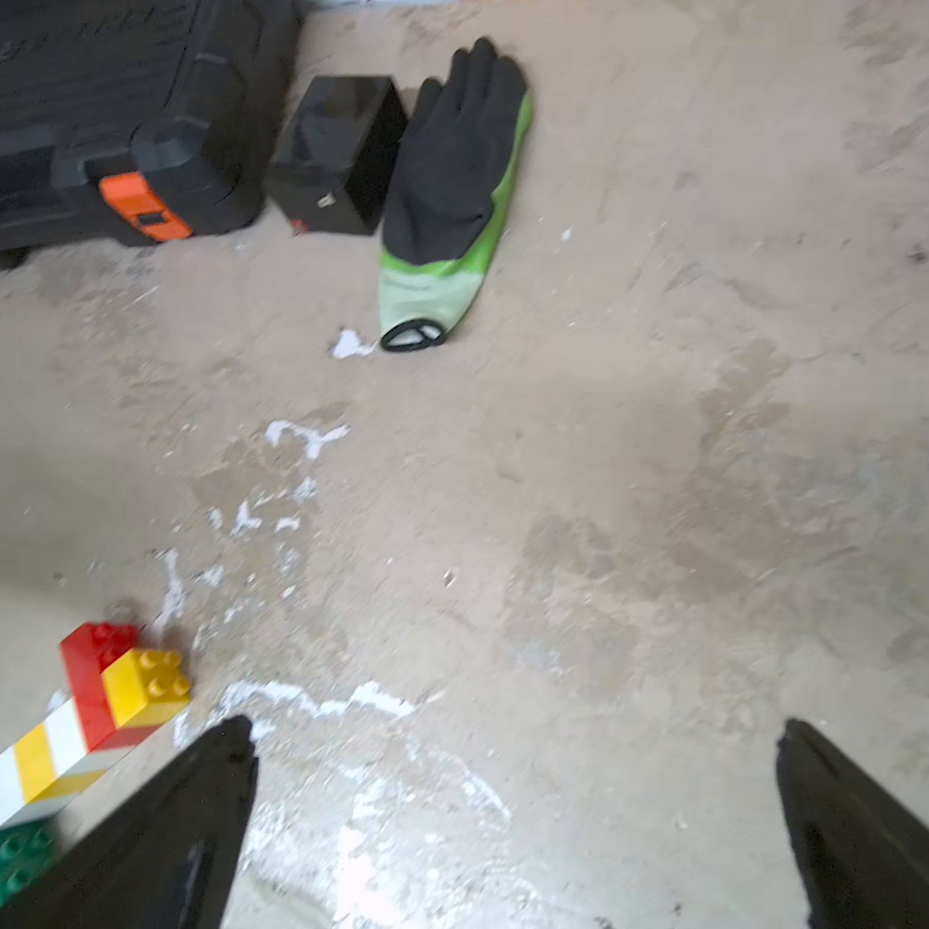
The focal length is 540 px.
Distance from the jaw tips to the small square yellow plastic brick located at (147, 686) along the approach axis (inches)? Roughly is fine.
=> Roughly 6 inches ahead of the tips.
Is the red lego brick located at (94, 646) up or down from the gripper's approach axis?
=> In the end effector's frame, pointing straight at the red lego brick located at (94, 646) requires the gripper to move down.
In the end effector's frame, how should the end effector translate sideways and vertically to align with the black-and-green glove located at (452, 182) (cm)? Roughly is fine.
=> The sideways and vertical offset from the gripper's axis to the black-and-green glove located at (452, 182) is 4 centimetres to the left and 7 centimetres up.
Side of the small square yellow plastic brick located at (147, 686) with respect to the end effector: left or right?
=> The small square yellow plastic brick located at (147, 686)? left.
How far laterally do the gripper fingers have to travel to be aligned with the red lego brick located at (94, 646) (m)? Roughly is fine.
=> 0.23 metres to the left to line up with the red lego brick located at (94, 646).
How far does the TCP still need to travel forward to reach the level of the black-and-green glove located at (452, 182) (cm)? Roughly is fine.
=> 35 centimetres from the fingertips.
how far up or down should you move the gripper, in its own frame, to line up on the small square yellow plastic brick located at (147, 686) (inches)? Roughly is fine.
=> The up/down offset of the small square yellow plastic brick located at (147, 686) from the tool axis, in the gripper's own frame, is 6 inches down.
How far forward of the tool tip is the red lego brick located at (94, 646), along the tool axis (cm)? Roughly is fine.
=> 16 centimetres.
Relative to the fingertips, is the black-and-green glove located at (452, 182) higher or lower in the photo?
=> In the photo, the black-and-green glove located at (452, 182) appears higher than the fingertips.
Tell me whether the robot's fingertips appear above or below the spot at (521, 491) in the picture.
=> The robot's fingertips appear below the spot at (521, 491) in the picture.
